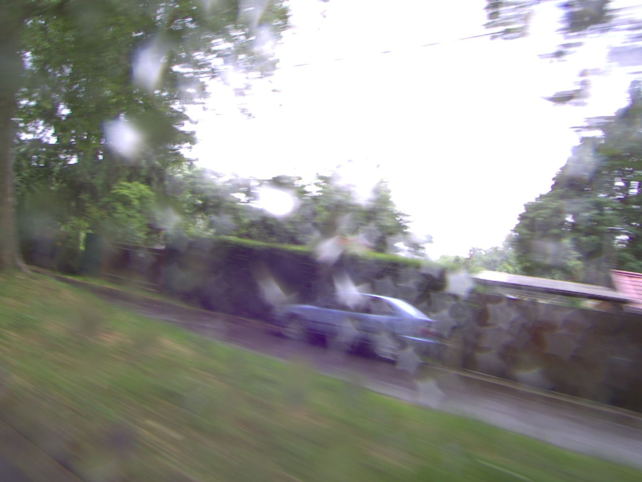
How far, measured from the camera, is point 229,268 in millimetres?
13333

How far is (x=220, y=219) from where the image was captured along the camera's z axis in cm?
1735

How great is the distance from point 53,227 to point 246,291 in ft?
52.3

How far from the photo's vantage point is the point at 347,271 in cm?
1114

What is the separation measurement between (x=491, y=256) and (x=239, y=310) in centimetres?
7617

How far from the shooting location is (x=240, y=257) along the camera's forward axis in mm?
13123

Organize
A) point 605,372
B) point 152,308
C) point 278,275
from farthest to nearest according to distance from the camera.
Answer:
point 278,275
point 152,308
point 605,372

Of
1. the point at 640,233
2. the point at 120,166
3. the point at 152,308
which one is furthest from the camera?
the point at 640,233

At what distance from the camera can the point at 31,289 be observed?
7.61 metres

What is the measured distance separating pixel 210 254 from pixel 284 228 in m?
2.80

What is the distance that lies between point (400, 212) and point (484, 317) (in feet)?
20.5

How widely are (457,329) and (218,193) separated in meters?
11.5

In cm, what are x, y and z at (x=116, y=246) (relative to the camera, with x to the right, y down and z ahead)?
(-895, 22, 1715)

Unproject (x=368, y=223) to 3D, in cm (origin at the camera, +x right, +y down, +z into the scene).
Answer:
(185, -62, 1534)

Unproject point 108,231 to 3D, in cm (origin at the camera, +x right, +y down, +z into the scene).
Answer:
(-953, -42, 1763)

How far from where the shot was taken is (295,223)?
589 inches

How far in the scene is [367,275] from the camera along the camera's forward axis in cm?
1104

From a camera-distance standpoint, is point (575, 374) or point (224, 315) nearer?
point (575, 374)

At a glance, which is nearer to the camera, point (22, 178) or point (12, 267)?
point (12, 267)

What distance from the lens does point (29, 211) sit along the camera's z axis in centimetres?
2062

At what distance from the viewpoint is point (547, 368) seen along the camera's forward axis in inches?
344

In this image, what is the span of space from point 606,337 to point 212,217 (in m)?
15.9

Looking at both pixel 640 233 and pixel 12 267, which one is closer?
pixel 12 267
